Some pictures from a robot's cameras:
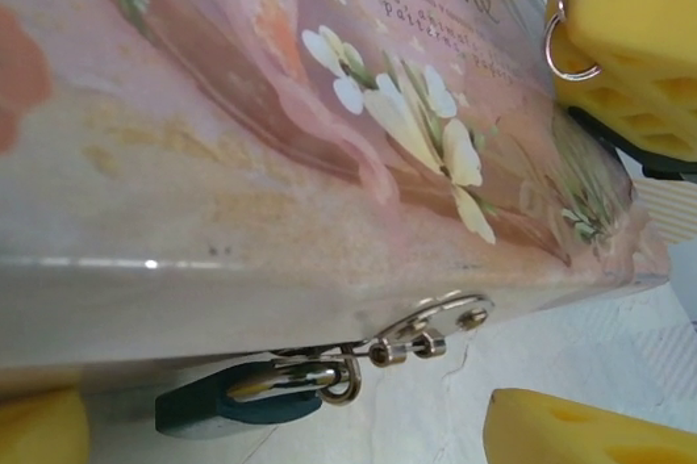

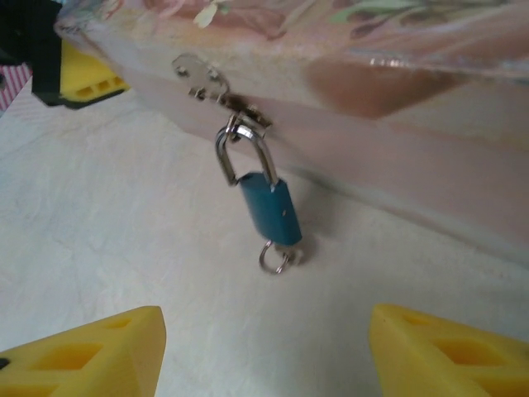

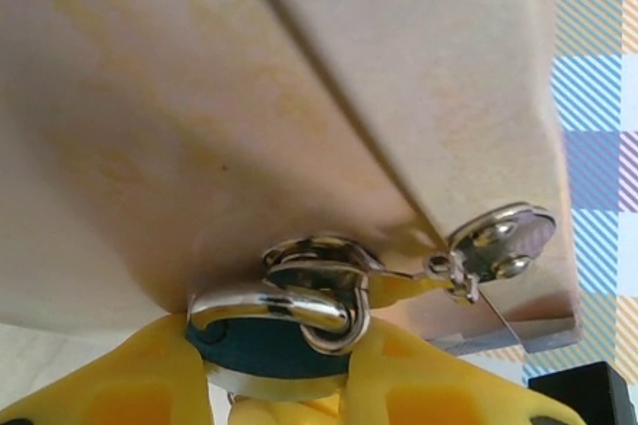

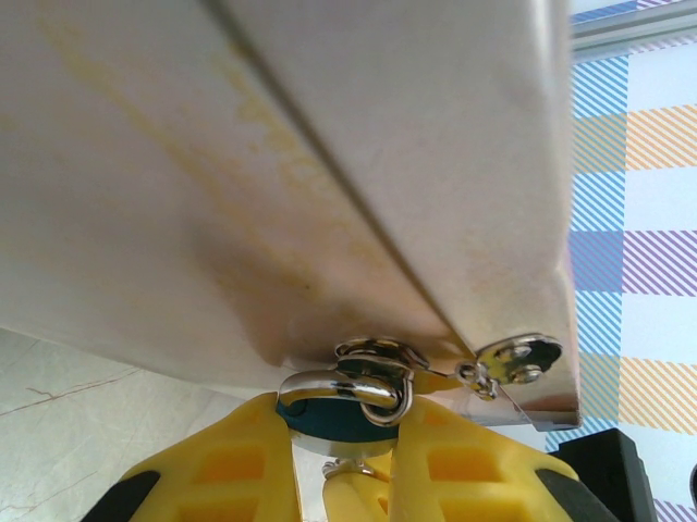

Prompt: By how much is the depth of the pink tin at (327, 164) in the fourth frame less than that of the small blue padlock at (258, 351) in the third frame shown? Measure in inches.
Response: 1.1 inches

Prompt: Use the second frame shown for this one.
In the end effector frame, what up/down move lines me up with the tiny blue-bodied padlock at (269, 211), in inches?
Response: 0.6 inches up

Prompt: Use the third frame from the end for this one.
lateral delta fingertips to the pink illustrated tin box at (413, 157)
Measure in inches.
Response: 1.4 inches to the right

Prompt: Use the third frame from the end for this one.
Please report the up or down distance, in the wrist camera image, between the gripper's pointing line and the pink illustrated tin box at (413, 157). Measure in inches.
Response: 1.9 inches up

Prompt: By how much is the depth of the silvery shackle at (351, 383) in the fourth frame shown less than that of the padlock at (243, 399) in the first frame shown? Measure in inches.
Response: 1.0 inches

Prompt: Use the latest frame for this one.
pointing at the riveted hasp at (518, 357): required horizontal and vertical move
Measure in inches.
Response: 1.3 inches to the right / 0.8 inches up

